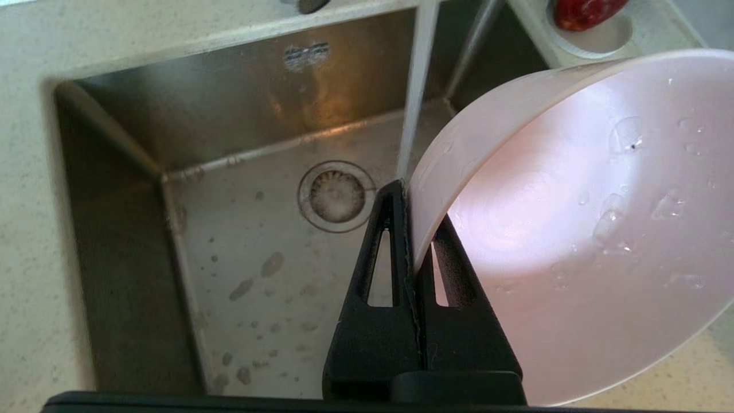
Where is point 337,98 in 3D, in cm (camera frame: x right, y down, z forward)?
(-4.4, -15.8, 52.6)

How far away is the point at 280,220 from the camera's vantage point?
21.64 inches

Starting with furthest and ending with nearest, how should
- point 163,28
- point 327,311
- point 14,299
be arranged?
point 327,311
point 163,28
point 14,299

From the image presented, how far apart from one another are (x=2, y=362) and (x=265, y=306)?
274 mm

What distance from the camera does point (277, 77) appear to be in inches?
17.53

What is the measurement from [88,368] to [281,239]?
0.292 metres

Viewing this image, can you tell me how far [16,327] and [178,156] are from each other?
0.968ft

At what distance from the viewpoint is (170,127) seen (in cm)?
45.8

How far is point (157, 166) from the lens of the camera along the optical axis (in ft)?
1.698

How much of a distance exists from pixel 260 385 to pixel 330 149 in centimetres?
34.9

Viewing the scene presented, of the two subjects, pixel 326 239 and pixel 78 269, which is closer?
pixel 78 269

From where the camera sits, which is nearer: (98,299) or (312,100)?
(98,299)

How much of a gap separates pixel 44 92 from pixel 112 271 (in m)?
0.174

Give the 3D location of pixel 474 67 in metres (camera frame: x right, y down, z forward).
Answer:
(0.156, -0.210, 0.544)

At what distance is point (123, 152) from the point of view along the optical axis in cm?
44.8

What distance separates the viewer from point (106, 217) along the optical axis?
0.366 metres

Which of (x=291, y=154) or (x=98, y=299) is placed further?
(x=291, y=154)

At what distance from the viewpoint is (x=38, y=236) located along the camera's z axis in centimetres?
29.3

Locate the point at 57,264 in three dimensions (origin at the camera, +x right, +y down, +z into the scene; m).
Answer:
(-0.244, 0.042, 0.288)

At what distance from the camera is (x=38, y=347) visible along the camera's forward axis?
0.265m

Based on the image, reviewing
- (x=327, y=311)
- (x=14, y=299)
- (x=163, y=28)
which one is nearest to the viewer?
(x=14, y=299)

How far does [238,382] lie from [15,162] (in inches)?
13.11

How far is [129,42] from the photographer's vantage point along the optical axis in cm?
35.7
